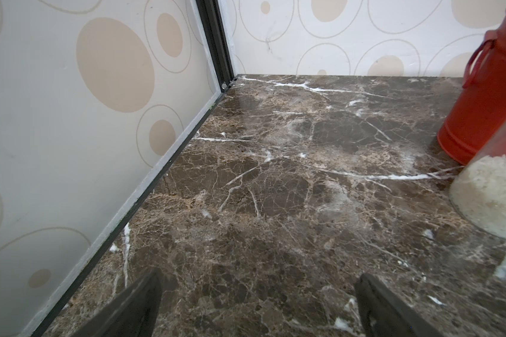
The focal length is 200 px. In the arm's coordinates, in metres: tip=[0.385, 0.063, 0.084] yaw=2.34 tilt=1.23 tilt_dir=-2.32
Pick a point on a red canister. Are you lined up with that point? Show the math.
Red canister: pixel (477, 112)
Going straight down, the gripper lands at: (271, 317)
Gap right in the image ≈ 0.203 m
Gap up in the image ≈ 0.135 m
Image right, in the arm's axes = (cos(yaw), sin(yaw)) = (cos(2.34), sin(2.34)) = (-0.696, 0.718)
Image up, in the arm's axes = (-sin(yaw), cos(yaw)) = (-0.718, -0.696)
Move = gap right · image right + gap up · image up = 0.203 · (-0.696, 0.718) + 0.135 · (-0.718, -0.696) = (-0.238, 0.052) m
Target = tip + move = (0.385, 0.063) + (-0.238, 0.052) = (0.147, 0.115) m
Length of the move = √((-0.238)² + 0.052²) = 0.244 m
Lined up (within 0.02 m)? 0.244 ≥ 0.02, so no
